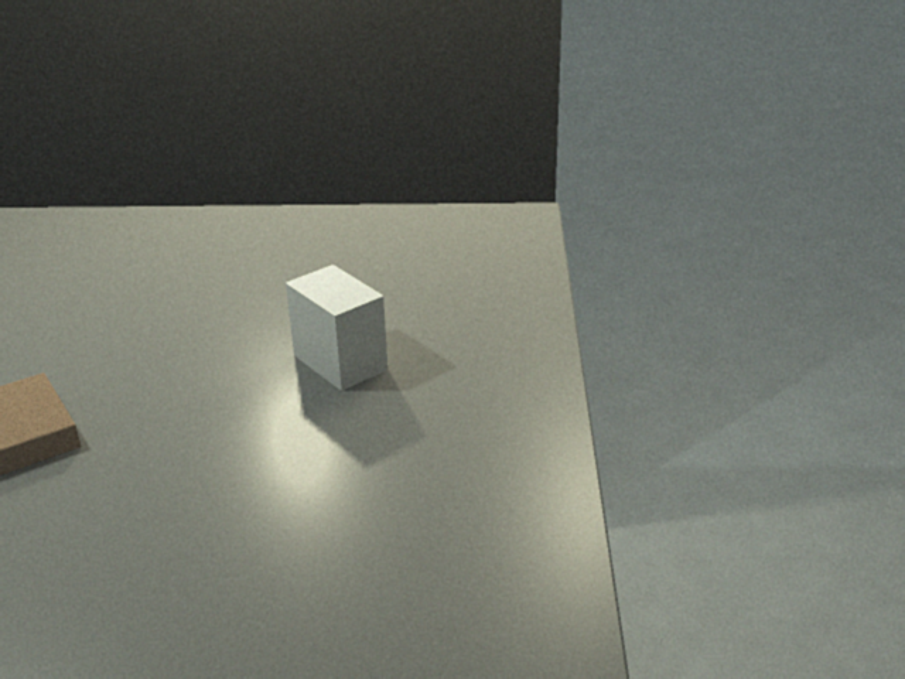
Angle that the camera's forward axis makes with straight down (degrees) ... 58
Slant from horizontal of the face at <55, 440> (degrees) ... 89
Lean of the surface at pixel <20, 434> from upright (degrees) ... 88
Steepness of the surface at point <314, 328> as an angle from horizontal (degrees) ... 90
